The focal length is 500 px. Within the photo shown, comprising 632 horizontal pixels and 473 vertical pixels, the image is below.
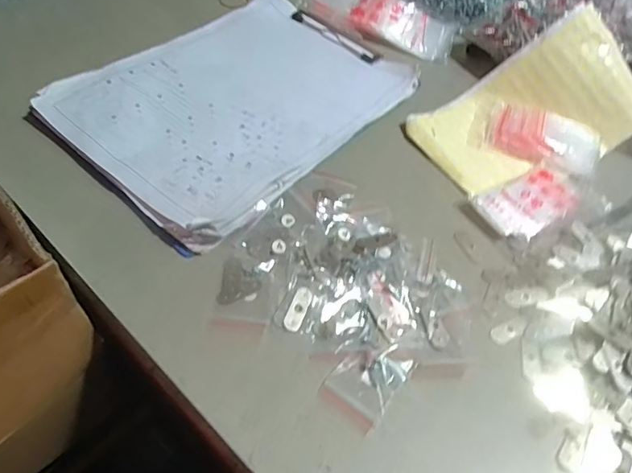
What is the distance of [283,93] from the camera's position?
0.456 metres

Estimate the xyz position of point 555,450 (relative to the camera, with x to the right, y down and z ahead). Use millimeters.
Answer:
(145, 129, 309)

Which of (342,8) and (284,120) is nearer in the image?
(284,120)

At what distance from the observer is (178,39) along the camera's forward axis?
492 mm

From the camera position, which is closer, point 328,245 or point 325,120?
point 328,245

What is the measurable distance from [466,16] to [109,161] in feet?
1.365

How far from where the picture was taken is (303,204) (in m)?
0.395

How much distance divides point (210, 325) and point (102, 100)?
8.83 inches

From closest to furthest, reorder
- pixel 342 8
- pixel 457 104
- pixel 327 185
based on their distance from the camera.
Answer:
pixel 327 185, pixel 457 104, pixel 342 8

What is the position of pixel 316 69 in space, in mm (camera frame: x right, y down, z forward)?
(0, -165, 485)

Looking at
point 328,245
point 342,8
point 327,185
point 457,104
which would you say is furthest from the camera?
point 342,8

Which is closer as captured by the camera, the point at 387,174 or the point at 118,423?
the point at 387,174

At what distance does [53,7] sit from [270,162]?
0.328 metres

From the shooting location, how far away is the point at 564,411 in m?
0.321

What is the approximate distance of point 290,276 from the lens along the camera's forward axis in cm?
35.3

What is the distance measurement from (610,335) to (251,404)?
0.244 m

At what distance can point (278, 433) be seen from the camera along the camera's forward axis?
0.968 ft

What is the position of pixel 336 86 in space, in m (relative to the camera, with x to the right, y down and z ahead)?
(0.019, -0.144, 0.471)

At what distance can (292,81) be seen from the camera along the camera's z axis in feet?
1.533

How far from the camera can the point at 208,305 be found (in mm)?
337

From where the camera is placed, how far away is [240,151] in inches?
15.86

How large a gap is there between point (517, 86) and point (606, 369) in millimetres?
279
